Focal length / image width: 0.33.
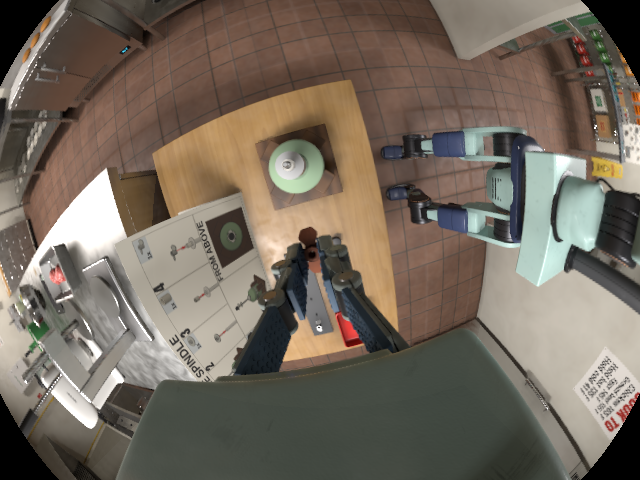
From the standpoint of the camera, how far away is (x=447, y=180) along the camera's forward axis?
4.013 ft

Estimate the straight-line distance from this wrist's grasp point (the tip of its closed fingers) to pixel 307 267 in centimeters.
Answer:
1.5

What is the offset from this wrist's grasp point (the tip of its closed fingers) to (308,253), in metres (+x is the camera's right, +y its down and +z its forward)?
(-0.004, -0.006, 0.013)

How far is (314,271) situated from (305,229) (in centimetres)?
4.2

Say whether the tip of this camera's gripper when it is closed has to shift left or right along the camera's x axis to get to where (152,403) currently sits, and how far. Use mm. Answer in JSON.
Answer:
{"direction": "left", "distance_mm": 42}

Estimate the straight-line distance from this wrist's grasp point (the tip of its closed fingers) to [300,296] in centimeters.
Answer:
4.5

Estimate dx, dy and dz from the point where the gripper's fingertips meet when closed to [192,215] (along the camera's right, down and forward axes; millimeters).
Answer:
(-235, -64, 184)

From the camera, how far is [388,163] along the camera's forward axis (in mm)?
1181

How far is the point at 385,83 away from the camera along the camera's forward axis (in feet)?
3.316

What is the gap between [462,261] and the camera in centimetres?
143.5

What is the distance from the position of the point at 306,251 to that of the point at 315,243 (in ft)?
0.044

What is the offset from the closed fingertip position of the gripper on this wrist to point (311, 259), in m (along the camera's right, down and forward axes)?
(-0.002, -0.001, 0.014)

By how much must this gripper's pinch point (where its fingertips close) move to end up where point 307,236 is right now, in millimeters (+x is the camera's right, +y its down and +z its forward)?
(-5, -20, 14)

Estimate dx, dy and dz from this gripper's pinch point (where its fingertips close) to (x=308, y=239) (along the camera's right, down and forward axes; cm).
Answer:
(-0.4, -1.8, 1.5)

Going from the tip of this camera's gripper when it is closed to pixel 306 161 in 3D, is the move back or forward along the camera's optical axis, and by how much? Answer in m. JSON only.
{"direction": "forward", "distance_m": 0.153}

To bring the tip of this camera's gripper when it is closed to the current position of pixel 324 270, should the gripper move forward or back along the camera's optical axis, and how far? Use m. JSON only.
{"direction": "back", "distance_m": 0.044}

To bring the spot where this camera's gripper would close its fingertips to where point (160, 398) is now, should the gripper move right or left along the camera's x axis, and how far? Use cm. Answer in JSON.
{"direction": "left", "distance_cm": 4.0}

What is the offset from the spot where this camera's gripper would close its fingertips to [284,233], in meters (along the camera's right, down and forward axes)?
(-0.079, -0.033, 0.336)

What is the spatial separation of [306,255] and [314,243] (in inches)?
0.53

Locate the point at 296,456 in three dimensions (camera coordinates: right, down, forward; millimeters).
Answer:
(-4, 38, 23)
